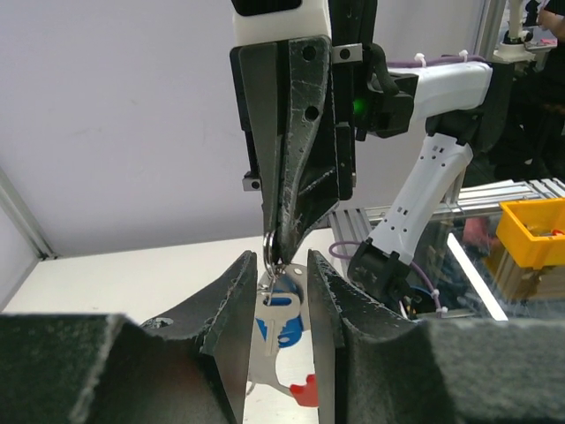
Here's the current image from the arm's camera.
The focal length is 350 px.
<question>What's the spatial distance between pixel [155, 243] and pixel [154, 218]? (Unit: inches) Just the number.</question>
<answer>3.1</answer>
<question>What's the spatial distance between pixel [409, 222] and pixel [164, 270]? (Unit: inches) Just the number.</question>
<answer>20.2</answer>
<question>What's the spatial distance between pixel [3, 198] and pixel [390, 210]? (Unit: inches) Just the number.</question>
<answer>32.4</answer>
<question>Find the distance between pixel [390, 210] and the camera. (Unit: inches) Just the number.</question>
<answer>20.5</answer>
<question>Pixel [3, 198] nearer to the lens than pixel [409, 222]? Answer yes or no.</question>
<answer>no</answer>
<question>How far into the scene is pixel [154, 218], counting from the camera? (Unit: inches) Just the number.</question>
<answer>32.3</answer>
